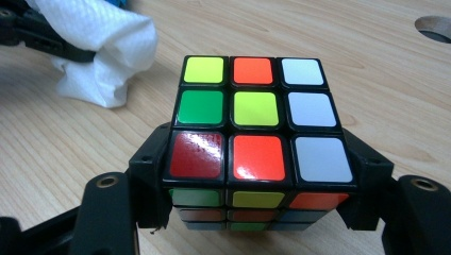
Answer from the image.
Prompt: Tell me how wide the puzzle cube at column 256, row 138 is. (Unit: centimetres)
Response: About 5.7 cm.

